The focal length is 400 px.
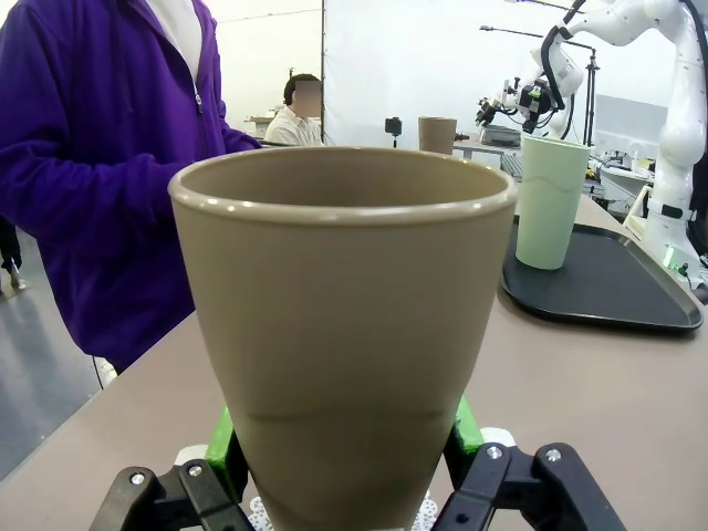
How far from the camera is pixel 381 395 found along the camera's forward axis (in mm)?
74

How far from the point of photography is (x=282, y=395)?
74mm

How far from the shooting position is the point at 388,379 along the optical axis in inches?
2.83

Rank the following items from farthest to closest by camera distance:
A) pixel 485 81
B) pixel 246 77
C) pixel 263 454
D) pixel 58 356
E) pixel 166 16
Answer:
pixel 246 77, pixel 485 81, pixel 58 356, pixel 166 16, pixel 263 454

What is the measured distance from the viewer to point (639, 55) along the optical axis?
207.4 centimetres

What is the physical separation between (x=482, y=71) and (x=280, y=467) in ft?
9.373

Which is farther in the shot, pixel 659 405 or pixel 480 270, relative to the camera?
pixel 659 405

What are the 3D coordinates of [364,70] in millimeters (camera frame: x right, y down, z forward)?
(124, -1471, 2640)

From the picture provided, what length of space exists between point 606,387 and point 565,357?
4.8cm

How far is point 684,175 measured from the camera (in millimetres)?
650

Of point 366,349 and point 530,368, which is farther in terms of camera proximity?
point 530,368

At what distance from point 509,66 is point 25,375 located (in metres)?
3.383

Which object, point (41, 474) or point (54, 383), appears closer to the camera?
point (41, 474)

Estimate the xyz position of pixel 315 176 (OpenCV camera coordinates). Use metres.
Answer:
(-0.009, -0.029, 0.115)

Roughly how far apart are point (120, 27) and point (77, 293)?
37.5 centimetres

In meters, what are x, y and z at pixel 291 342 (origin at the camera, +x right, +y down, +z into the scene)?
(-0.009, 0.011, 0.066)

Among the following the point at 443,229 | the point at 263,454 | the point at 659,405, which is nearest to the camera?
the point at 443,229

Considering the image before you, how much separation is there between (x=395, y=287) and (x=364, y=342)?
0.037 ft

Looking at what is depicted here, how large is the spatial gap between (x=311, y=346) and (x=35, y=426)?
1848 millimetres

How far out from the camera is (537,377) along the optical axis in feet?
0.928

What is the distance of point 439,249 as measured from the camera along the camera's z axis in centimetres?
6.1

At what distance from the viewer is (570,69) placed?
34.21 inches

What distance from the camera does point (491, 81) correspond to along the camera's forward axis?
238.3 centimetres
